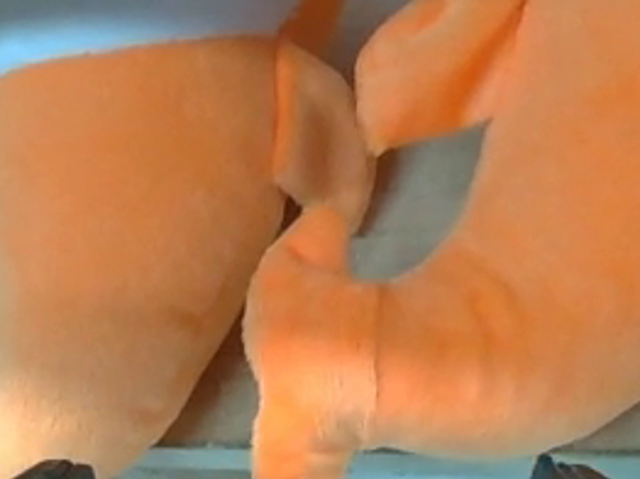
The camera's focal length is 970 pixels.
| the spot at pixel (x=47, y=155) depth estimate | 207 mm |
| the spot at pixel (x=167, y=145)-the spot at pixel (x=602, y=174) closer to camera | The spot at pixel (x=602, y=174) |
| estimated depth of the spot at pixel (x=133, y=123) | 208 mm |
